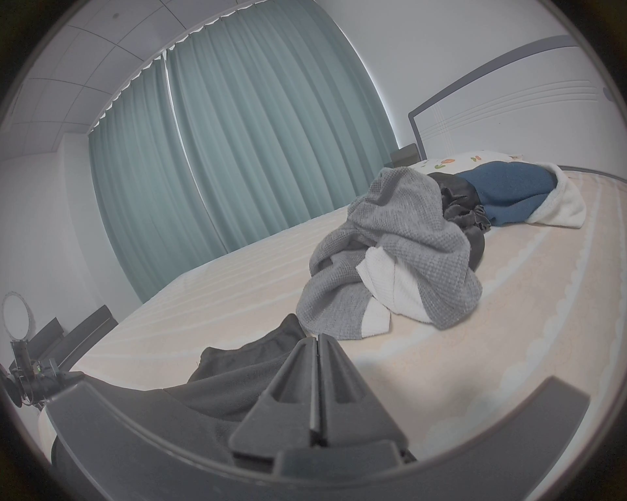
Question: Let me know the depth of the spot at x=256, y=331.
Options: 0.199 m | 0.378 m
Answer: 0.199 m

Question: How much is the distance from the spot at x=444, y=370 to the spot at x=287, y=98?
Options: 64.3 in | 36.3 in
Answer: 64.3 in

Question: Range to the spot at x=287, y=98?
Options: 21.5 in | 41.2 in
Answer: 41.2 in

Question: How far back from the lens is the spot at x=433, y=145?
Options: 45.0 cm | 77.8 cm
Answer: 77.8 cm

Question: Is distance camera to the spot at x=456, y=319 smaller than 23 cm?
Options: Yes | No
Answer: Yes

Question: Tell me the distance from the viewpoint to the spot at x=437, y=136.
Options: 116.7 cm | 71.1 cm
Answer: 71.1 cm

